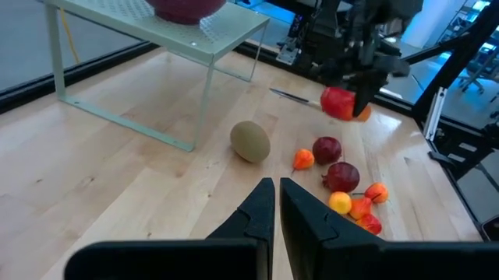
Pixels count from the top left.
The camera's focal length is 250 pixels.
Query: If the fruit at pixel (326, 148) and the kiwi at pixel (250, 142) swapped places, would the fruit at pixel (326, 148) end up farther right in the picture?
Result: No
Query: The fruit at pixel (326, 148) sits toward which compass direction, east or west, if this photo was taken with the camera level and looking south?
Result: West
